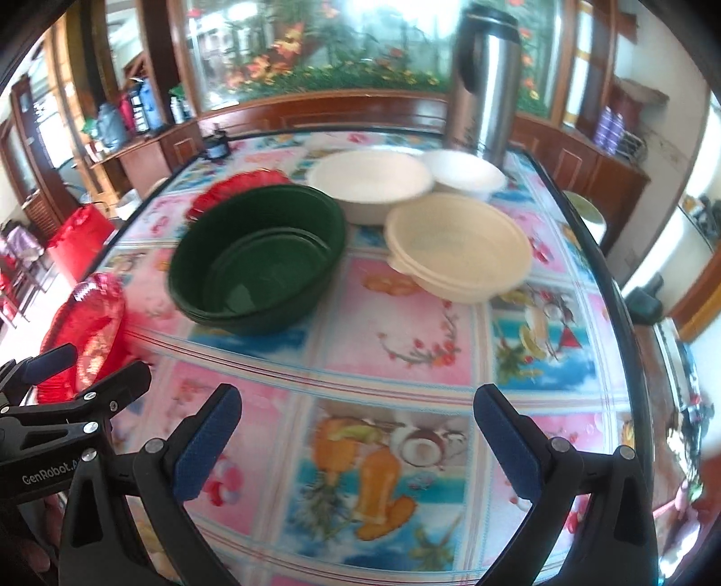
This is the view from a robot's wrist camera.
From the camera, how far is point column 150, row 339? Roughly is fine.
Answer:
Approximately 24 centimetres
point column 128, row 357 or point column 561, row 176 nearer to camera
Answer:
Point column 128, row 357
What depth would a depth sensor at the camera report for point column 415, row 169? Roughly is fine.
Answer:
Approximately 33 centimetres
Could you estimate how far point column 457, row 342 is from the camera? Roughly is fine.
Answer:
Approximately 23 centimetres
Find the depth of point column 276, row 456. Roughly is fine.
Answer:
Approximately 18 centimetres
Distance from point column 150, row 339 to point column 276, row 456? Roughly is fine.
Answer:
Approximately 19 centimetres
I want to know how far point column 582, row 260 is from the camera. Roughly is fine.
Answer:
Approximately 28 centimetres
